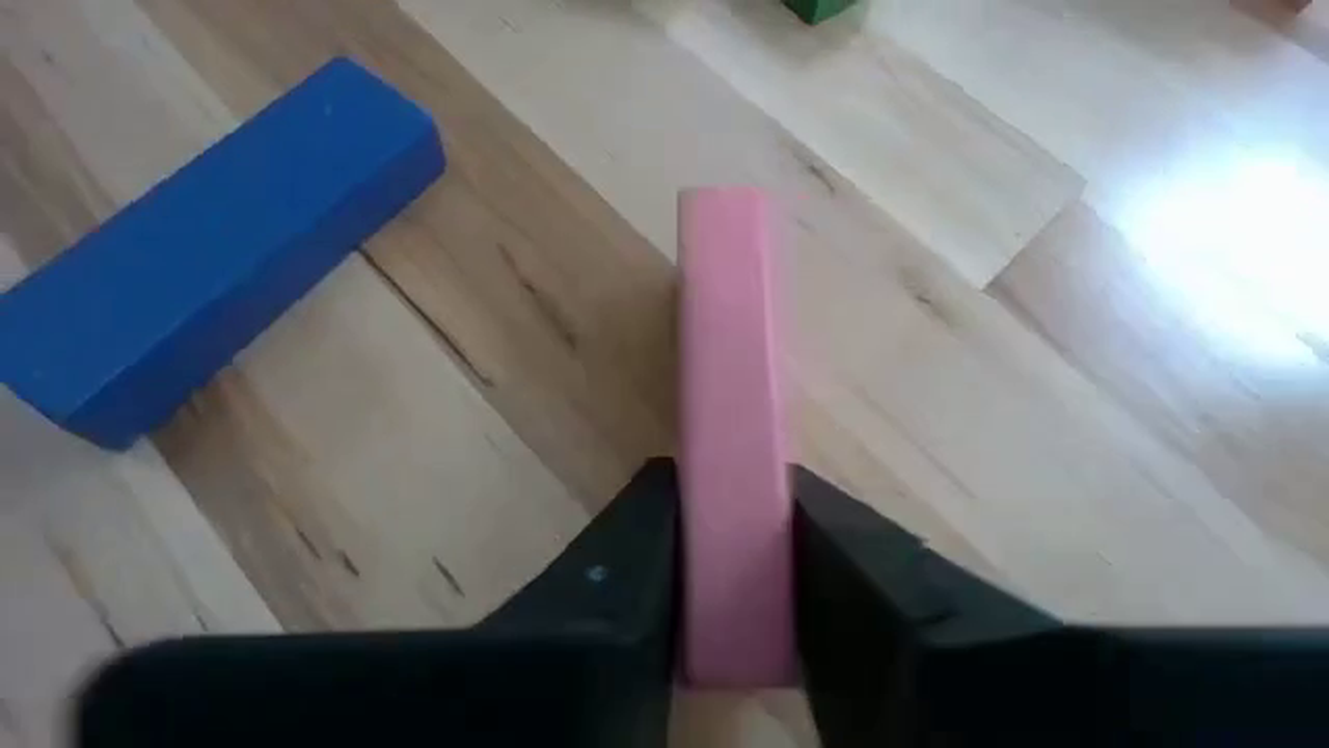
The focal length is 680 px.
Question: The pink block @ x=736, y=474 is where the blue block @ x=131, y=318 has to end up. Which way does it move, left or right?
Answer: Right.

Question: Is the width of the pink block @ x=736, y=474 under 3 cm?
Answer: Yes.

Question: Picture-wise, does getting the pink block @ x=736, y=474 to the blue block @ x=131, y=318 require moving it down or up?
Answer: Up.

